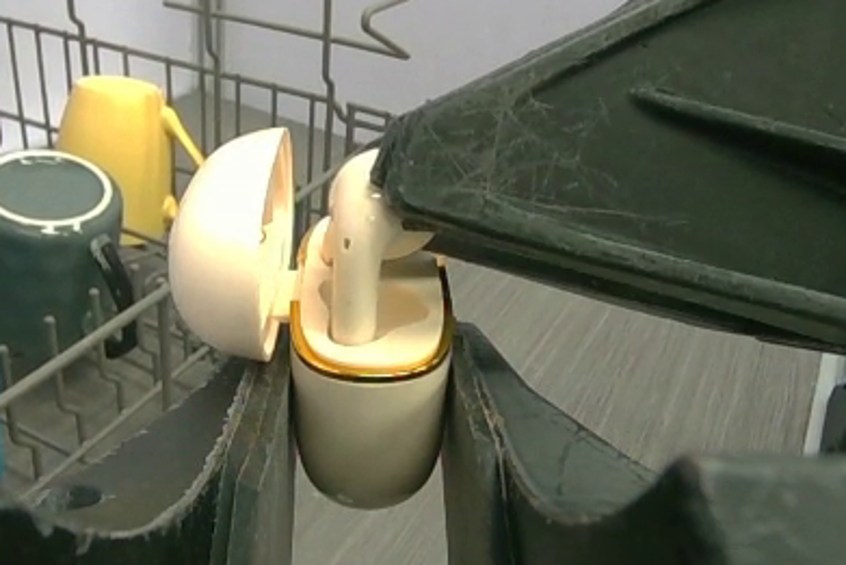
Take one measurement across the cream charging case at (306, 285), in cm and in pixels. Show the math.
Actual size: about 5.1 cm
Opposite edges: (207, 160), (438, 449)
Apparent size = sqrt((438 - 207)^2 + (449 - 160)^2) = 370 px
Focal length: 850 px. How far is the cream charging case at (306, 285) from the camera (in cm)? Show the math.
Distance from the camera = focal length * actual size / apparent size = 850 * 5.1 / 370 = 11.7 cm
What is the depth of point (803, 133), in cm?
11.4
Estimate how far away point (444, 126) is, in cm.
10.6
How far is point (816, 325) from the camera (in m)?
0.113
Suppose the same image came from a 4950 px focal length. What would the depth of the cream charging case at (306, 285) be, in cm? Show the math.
Distance from the camera = focal length * actual size / apparent size = 4950 * 5.1 / 370 = 68.2 cm
